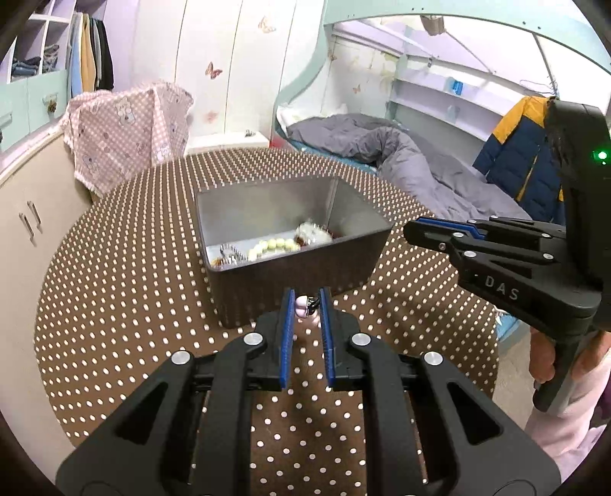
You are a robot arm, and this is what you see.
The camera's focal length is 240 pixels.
The nearer to the camera, of the spot at column 243, row 193 and the spot at column 403, row 164, is the spot at column 243, row 193.
Along the optical axis, the spot at column 178, row 85 lies beyond the spot at column 437, row 190 by 8.2 inches.
The spot at column 232, row 43 sits 45.2 inches from the camera.
The distance between the lens and the spot at column 302, row 357 is 6.0 inches.
Seen from the camera, the spot at column 492, row 181 lies at a depth of 42.5 inches.
